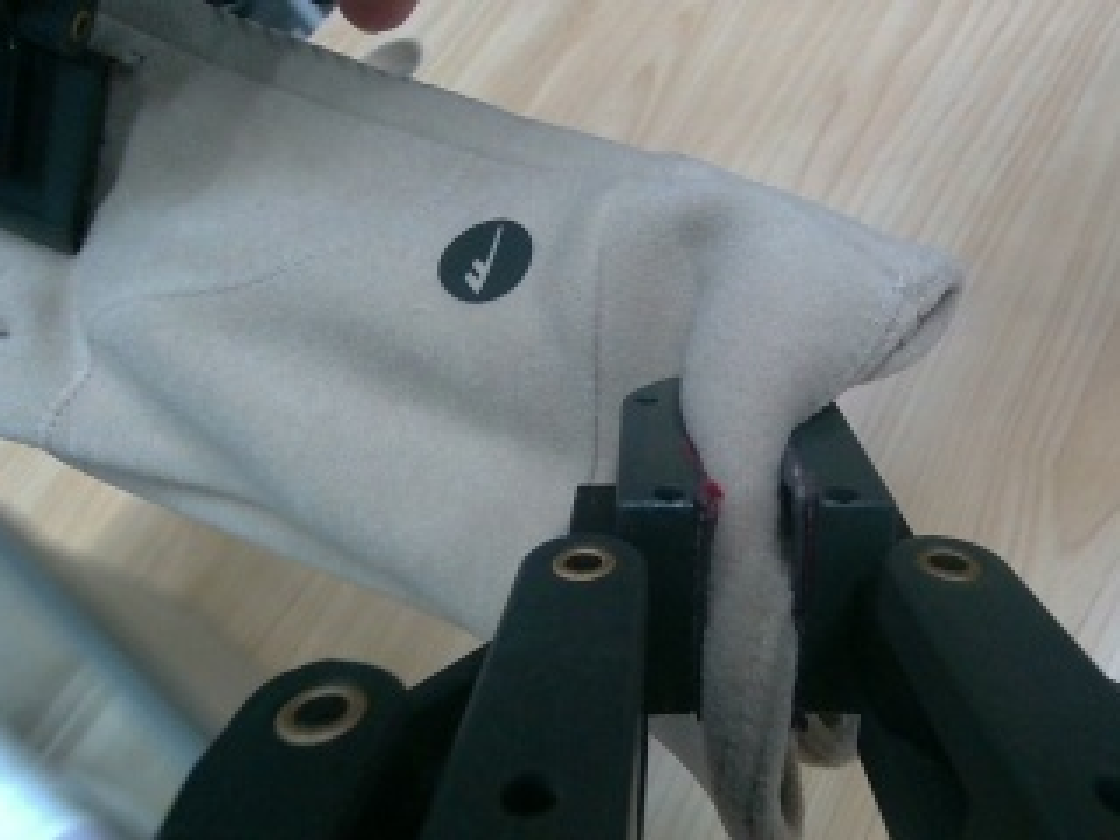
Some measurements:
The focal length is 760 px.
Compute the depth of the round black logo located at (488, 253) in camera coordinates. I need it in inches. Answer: ~5.4 in.
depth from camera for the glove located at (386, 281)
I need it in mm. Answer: ~140 mm.
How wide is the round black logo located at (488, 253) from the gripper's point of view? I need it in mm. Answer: ~17 mm.
